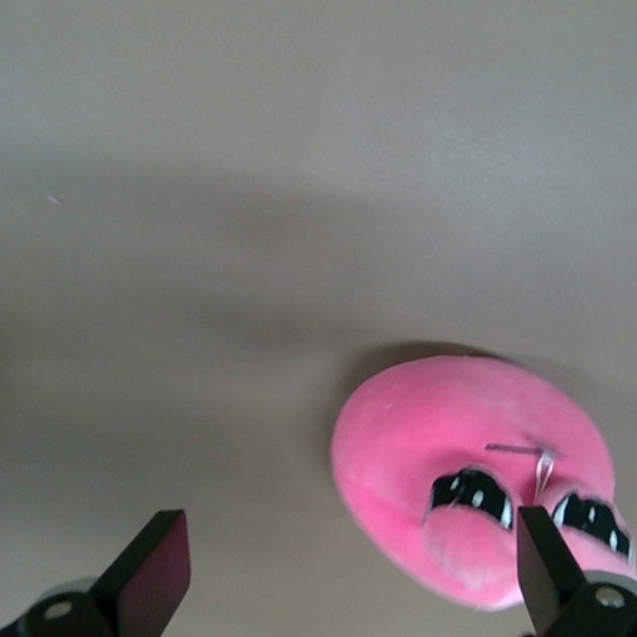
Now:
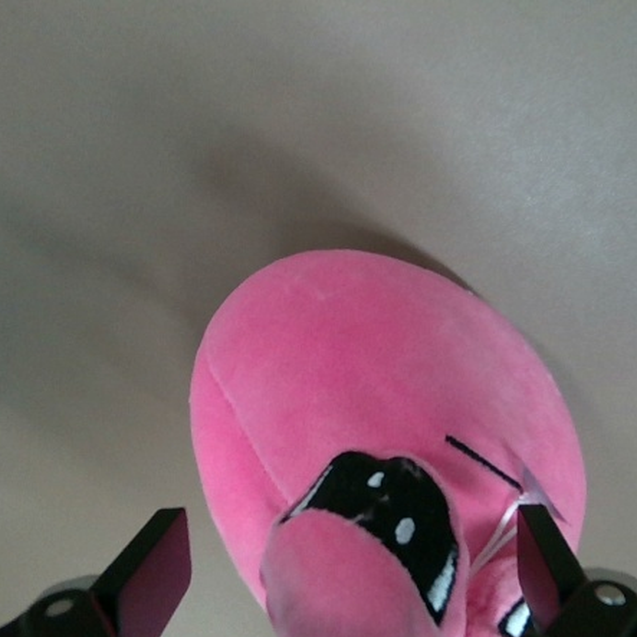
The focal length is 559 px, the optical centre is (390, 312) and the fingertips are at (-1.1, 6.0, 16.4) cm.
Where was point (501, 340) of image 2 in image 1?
[495, 376]
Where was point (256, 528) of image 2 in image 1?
[416, 541]
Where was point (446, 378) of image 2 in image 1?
[471, 416]
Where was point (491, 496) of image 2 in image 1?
[525, 465]
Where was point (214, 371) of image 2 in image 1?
[351, 475]
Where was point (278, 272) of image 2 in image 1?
[355, 403]
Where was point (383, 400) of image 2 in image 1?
[443, 445]
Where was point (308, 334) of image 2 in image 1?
[390, 431]
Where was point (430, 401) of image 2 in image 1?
[468, 433]
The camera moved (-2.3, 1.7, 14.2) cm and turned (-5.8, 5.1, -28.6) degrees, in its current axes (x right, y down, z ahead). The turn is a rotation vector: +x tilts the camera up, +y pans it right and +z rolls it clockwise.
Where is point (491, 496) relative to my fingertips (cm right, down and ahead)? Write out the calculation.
Same point in image 1: (525, 465)
Lens distortion: small
Corrected for the turn = (525, 465) rotated by (5.8, -5.1, 28.6) degrees = (400, 438)
Parallax in x = 400 − 491 = -91 px
Pixels from centre = 400 − 390 = 10 px
Depth = (focal length × move right − pixels from centre × move ahead) / parallax = (559 × (-2.3) − 10 × 14.2) / (-91) = (-1285.7 − 142) / (-91) = -1427.7 / (-91) = 15.7 cm
Right of the camera = (x − centre x) × depth / focal length = (491 − 390) × 15.7 / 559 = 2.8 cm
Down from the camera = (y − centre y) × depth / focal length = (496 − 312) × 15.7 / 559 = 5.2 cm
From the fingertips = (right, down, depth) − fingertips = (2.8, 5.2, 15.7) − (-1.1, 6.0, 16.4) = (3.9, -0.8, -0.7) cm
If I closed now, would that point be between the fingertips? maybe
